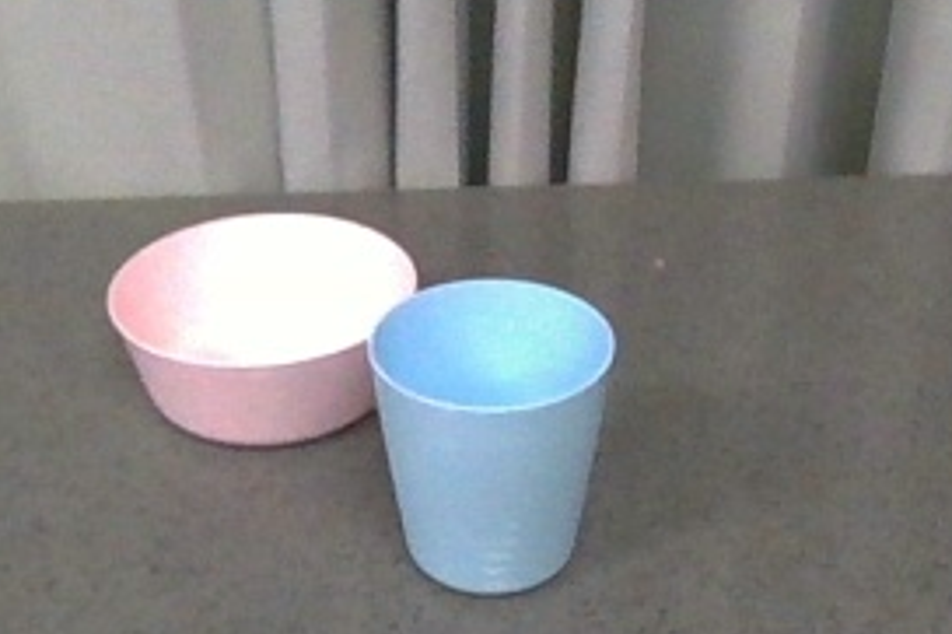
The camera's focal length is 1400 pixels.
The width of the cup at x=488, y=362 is 6.4 cm.
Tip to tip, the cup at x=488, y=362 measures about 10.3 cm.
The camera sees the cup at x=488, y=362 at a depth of 46.9 cm.
